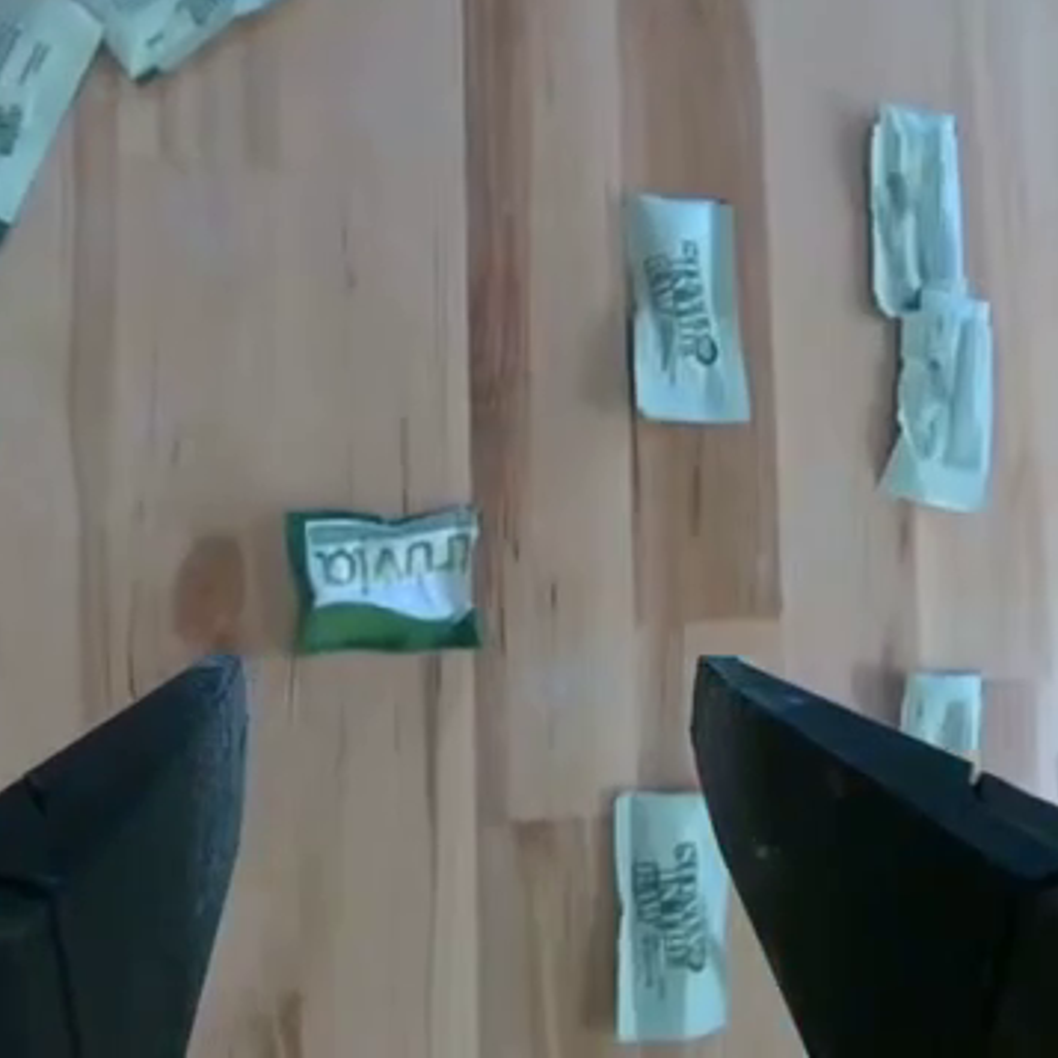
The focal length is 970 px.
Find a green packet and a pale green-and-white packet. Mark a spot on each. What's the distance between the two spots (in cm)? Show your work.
Green packet: pixel (386, 570), depth ~ 23.4 cm
Pale green-and-white packet: pixel (689, 348), depth ~ 25.6 cm
Gap in the image plane ~ 9.9 cm
Depth gap = 25.6 - 23.4 = 2.2 cm
Total distance = sqrt(gap in the image plane**2 + depth gap**2) = sqrt(9.9**2 + 2.2**2) = 10.1 cm
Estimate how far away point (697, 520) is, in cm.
25.7
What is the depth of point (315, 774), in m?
0.233
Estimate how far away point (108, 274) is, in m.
0.230
